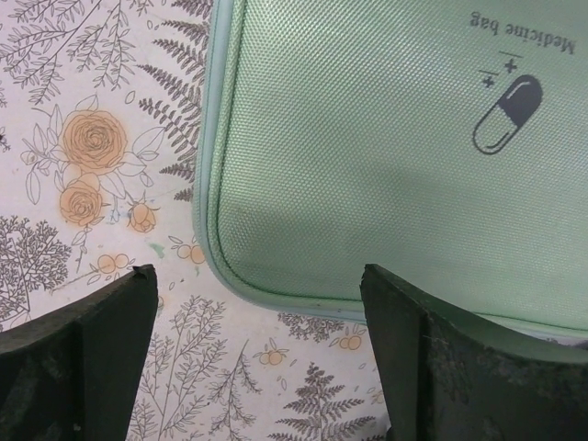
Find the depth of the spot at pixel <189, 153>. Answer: Relative to the camera, the spot at pixel <189, 153> sits at a depth of 256 mm.
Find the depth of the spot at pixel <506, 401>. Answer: Relative to the camera, the spot at pixel <506, 401> sits at a depth of 64 mm.
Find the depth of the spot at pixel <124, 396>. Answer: Relative to the camera, the spot at pixel <124, 396> sits at a depth of 110 mm.
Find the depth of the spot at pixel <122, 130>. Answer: Relative to the camera, the spot at pixel <122, 130> sits at a depth of 245 mm.
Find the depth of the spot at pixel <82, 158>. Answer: Relative to the camera, the spot at pixel <82, 158> sits at a depth of 242 mm.
